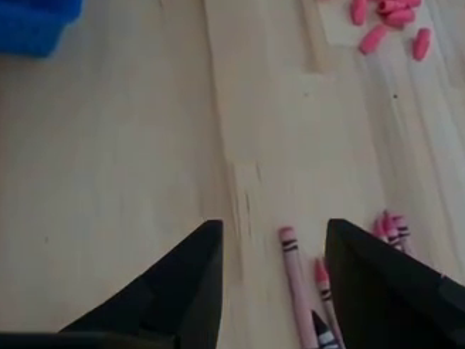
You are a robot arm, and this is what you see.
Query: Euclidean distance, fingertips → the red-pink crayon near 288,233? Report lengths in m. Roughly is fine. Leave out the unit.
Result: 0.17
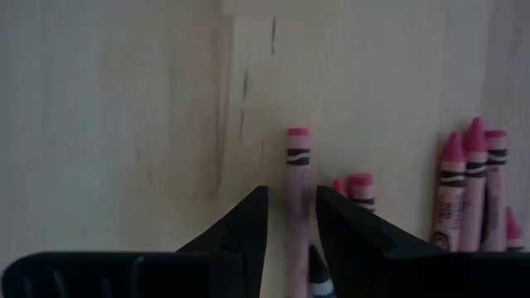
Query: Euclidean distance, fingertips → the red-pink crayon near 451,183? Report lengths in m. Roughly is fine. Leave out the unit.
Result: 0.06
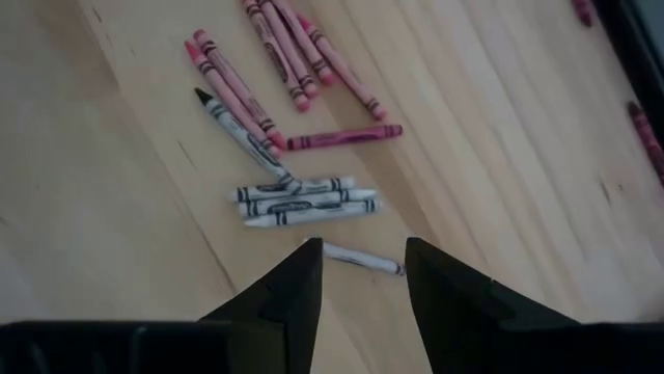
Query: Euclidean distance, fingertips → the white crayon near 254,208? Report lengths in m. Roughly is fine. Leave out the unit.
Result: 0.12
